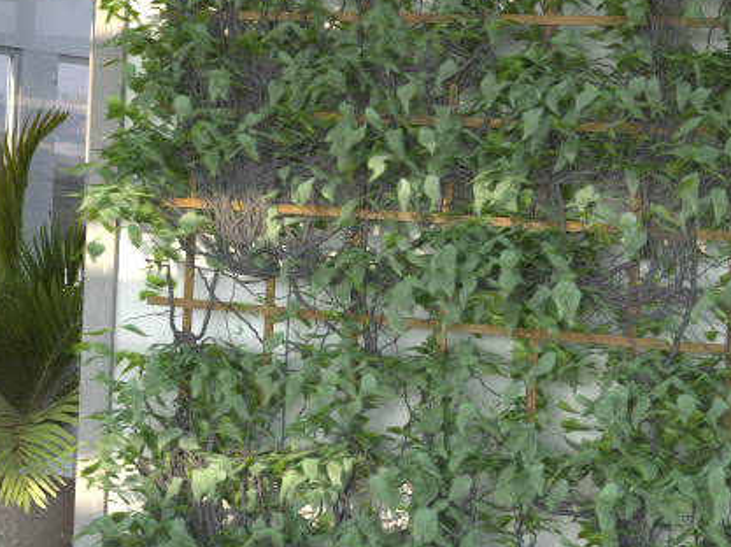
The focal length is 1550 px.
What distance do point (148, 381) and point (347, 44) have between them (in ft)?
2.81

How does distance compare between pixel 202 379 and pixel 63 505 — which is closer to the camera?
pixel 202 379

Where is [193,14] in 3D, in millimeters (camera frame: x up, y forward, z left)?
(579, 3451, 385)

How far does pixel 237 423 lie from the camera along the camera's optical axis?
3.46 meters

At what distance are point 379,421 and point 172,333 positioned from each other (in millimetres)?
547

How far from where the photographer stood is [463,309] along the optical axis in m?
3.31

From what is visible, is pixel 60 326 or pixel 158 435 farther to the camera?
pixel 60 326

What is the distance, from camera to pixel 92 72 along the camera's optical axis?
12.2ft

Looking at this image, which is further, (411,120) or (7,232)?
(7,232)

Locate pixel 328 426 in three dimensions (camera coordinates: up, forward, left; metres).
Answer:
(-0.33, 3.42, 0.08)

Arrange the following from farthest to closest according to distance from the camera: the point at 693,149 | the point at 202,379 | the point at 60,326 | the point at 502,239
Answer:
the point at 60,326, the point at 202,379, the point at 502,239, the point at 693,149

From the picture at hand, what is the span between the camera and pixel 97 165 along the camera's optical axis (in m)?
3.69

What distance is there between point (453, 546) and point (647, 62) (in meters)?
1.09

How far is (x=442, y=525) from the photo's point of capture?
3256 mm

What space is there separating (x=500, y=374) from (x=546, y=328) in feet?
0.61

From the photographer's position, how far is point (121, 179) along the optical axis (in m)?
3.47

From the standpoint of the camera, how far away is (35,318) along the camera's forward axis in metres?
3.82

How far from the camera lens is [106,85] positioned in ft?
12.1

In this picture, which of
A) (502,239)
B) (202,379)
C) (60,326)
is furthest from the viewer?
(60,326)

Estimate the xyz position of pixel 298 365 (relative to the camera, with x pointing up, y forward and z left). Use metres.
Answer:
(-0.21, 3.57, 0.15)

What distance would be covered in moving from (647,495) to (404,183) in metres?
0.80

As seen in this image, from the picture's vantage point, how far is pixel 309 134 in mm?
3390

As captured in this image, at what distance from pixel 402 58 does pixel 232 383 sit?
0.79m
